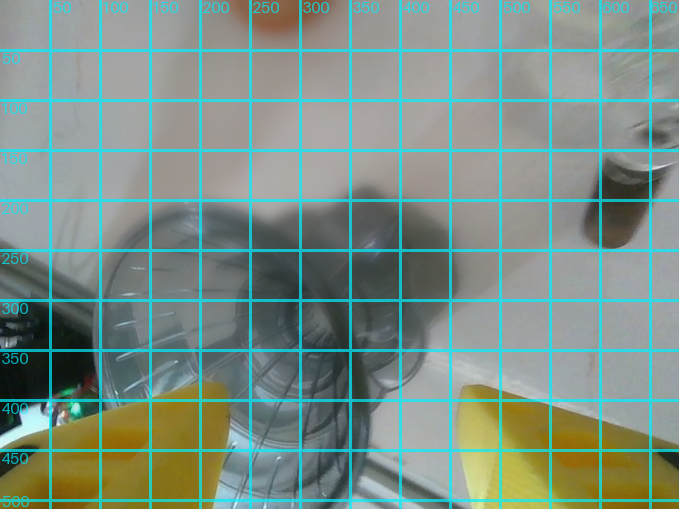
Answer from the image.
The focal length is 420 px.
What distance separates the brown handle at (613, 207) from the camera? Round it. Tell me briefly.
Its depth is about 0.16 m.

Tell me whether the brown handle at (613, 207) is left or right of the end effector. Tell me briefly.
That's right.

